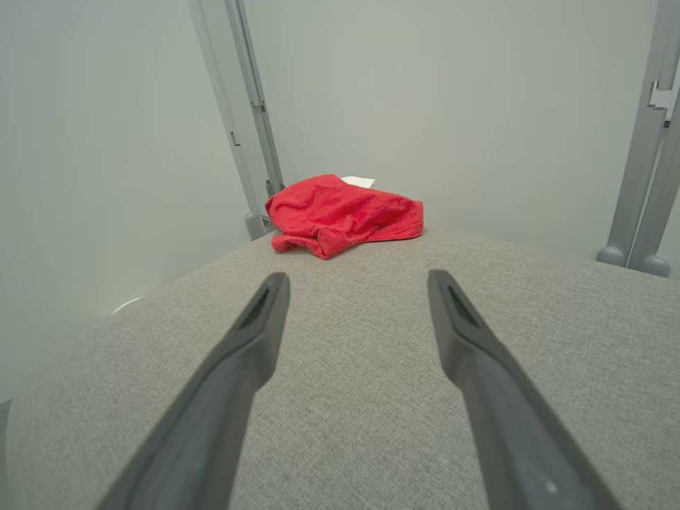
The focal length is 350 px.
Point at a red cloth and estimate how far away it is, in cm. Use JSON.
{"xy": [331, 214], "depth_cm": 47.6}
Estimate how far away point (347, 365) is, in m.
0.272
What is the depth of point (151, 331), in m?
0.364
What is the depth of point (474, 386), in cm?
7.3
